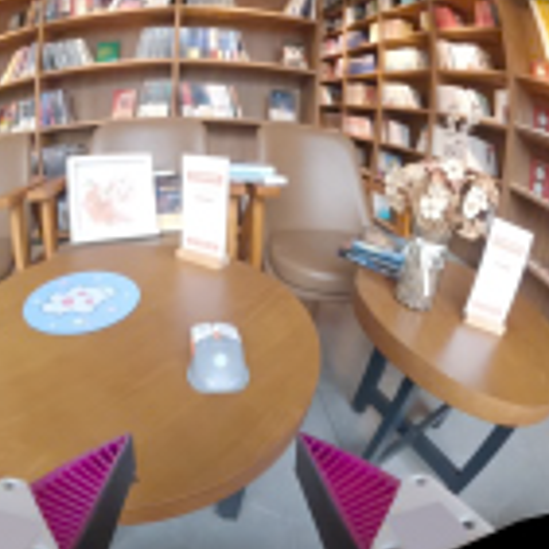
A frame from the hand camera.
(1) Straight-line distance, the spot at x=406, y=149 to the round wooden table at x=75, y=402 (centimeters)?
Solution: ~292.9 cm.
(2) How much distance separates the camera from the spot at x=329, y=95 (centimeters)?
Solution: ~408.8 cm.
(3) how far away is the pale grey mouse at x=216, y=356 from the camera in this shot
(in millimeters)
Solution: ~373 mm.
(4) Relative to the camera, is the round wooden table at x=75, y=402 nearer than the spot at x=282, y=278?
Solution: Yep.
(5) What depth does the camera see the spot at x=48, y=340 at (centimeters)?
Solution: ~39.6 cm.
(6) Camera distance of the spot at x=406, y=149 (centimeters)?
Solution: ~260.4 cm.
